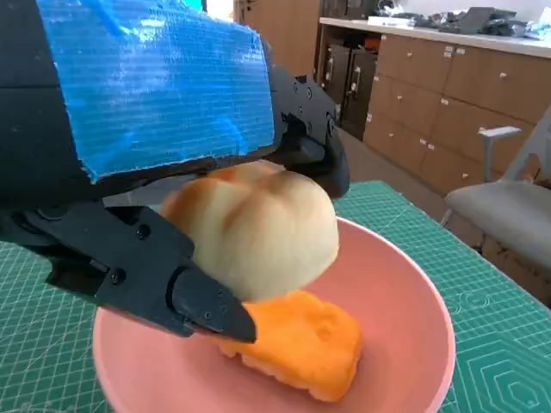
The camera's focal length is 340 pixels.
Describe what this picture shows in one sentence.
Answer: A black gripper with blue tape on it holds a round, bun-like item above a pink bowl containing an orange item, on a green gridded mat in a room with wooden drawers and a grey chair.
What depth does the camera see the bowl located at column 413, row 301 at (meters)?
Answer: 0.220 m
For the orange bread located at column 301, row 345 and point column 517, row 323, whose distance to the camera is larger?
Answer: Point column 517, row 323
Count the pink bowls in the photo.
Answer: There is one pink bowl.
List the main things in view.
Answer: Gripper, blue tape, bun-like item, orange item, pink bowl, green mat, chair, drawers
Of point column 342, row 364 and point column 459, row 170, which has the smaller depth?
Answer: Point column 342, row 364
